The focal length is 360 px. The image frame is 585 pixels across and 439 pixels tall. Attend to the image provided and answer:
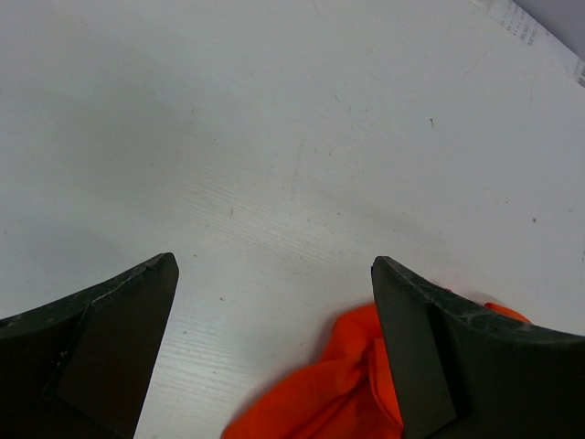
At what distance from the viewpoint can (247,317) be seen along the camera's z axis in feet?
1.128

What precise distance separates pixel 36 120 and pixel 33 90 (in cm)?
2.4

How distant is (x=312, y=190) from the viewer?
36.8 cm

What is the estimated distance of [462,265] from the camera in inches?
17.07

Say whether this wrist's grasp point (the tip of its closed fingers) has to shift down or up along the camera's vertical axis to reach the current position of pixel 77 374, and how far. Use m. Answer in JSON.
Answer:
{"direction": "down", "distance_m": 0.018}

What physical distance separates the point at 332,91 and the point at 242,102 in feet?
0.325

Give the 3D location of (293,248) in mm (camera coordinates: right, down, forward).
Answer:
(8, 25, 361)

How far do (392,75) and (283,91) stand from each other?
135mm

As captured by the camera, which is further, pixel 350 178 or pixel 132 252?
pixel 350 178

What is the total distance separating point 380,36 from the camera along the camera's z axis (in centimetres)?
39.9

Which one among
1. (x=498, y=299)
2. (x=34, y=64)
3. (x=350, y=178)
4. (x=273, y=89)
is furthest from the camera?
(x=498, y=299)

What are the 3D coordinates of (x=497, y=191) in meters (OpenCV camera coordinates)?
(0.271, -0.040, 0.455)

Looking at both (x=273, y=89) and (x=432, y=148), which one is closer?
(x=273, y=89)

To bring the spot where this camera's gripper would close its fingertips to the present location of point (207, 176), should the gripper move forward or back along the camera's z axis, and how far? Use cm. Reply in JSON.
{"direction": "forward", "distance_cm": 18.4}

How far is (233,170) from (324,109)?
118 millimetres

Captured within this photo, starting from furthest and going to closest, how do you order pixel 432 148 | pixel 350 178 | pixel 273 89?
pixel 432 148 → pixel 350 178 → pixel 273 89

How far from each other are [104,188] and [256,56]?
189 millimetres

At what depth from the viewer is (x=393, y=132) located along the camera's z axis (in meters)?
0.403

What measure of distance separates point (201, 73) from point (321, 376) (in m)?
0.302

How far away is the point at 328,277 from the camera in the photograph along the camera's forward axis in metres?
0.373

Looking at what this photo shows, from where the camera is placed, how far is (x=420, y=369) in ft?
0.317

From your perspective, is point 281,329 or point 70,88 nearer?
point 70,88

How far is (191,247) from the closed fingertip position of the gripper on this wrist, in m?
0.195

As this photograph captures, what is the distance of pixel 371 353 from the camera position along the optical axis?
35.2 centimetres

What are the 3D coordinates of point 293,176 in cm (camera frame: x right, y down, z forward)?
(0.8, -4.6, 36.2)

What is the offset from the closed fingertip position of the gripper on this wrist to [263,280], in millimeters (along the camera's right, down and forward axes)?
(-16, 39, 200)

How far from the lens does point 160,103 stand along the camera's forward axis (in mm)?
320
